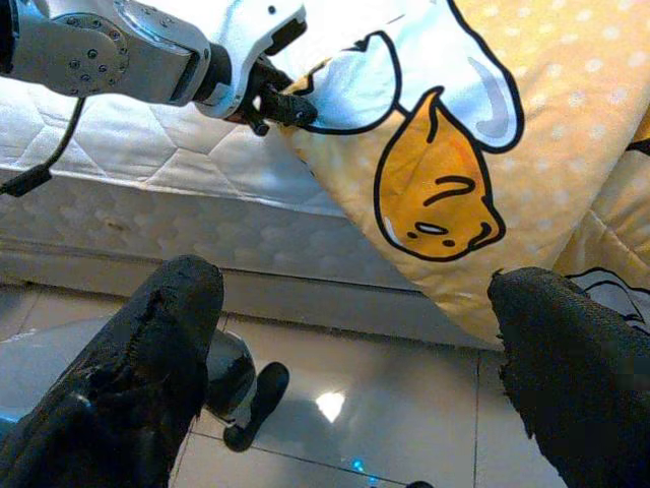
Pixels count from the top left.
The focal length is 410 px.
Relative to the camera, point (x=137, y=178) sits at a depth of 52.5 cm.
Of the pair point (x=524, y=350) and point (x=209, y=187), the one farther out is point (x=209, y=187).
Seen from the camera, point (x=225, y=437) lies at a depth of 80.2 cm.
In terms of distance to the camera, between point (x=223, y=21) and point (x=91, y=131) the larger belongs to point (x=91, y=131).
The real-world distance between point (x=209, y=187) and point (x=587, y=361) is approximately 47.2 cm.
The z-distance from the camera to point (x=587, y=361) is 6.9 cm.
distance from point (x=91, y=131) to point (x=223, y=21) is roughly 29.1 cm
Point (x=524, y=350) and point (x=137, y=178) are 52.9 cm apart.
